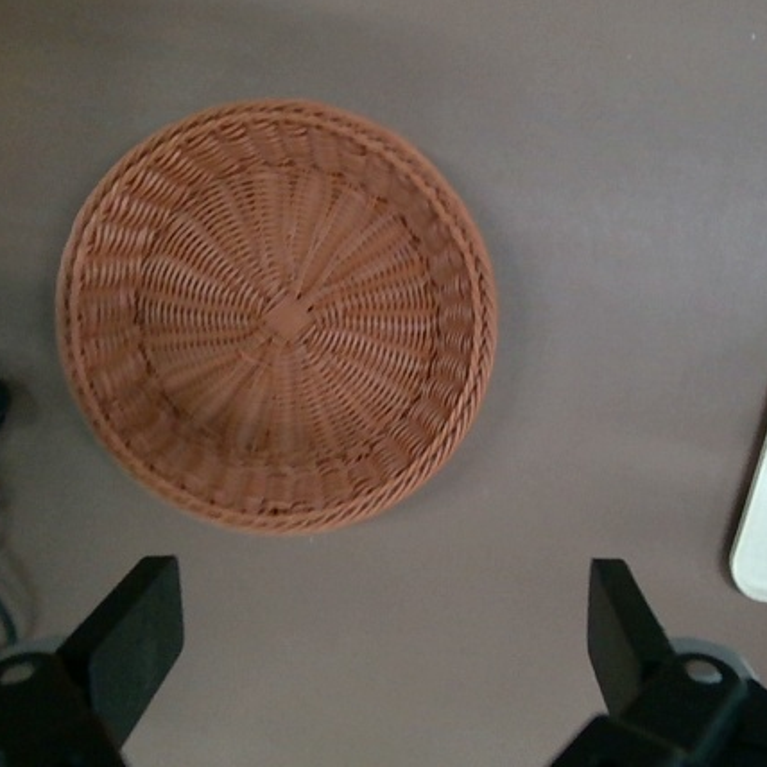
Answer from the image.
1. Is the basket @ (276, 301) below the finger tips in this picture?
No.
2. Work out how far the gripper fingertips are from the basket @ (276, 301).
36.7 cm.
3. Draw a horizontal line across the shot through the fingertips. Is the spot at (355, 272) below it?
No.
